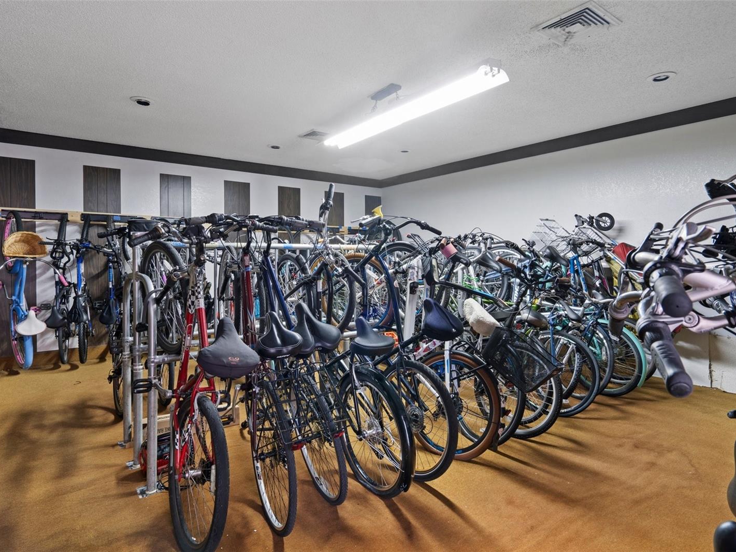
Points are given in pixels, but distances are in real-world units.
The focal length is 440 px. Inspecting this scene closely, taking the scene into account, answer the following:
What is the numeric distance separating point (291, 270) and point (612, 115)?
3.73 metres

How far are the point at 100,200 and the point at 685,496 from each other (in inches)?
257

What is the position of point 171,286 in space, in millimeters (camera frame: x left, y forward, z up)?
(891, 2003, -48)

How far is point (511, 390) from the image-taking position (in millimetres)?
2571

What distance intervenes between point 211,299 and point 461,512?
2.37m

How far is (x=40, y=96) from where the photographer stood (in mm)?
3990

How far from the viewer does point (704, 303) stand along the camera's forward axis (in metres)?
1.23

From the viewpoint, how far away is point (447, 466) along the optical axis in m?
2.15

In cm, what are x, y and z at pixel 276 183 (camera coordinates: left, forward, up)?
(148, 716, 151)

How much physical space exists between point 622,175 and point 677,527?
13.0 ft

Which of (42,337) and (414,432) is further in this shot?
(42,337)

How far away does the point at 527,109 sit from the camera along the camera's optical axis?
434 centimetres

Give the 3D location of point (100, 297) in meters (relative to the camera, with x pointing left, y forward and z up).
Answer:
(3.39, 5.61, -0.27)

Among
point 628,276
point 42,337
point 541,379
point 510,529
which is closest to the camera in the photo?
point 510,529

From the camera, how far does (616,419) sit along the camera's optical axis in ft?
10.5

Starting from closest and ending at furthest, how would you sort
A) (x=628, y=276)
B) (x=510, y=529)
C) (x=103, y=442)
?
1. (x=510, y=529)
2. (x=103, y=442)
3. (x=628, y=276)

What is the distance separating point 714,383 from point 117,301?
623 centimetres

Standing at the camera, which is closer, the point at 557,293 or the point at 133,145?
the point at 557,293

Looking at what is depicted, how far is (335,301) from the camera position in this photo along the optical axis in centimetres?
374

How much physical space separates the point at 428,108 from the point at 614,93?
5.68ft

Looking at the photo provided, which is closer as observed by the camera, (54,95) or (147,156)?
(54,95)

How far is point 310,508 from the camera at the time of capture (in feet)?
6.96

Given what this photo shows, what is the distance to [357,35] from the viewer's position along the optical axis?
288 cm
